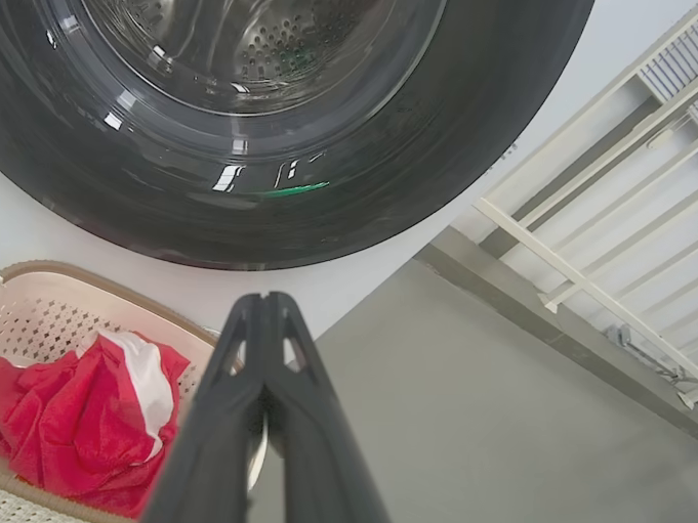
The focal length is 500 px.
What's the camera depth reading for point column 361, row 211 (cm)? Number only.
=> 45.6
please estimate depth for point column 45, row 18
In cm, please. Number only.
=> 34.3
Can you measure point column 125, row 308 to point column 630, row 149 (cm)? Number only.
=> 155.4
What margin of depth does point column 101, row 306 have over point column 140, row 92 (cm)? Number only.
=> 8.9
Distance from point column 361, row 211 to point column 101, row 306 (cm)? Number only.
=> 28.8
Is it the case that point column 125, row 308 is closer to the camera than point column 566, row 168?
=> Yes.
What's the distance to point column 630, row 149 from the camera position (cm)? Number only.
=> 158.2
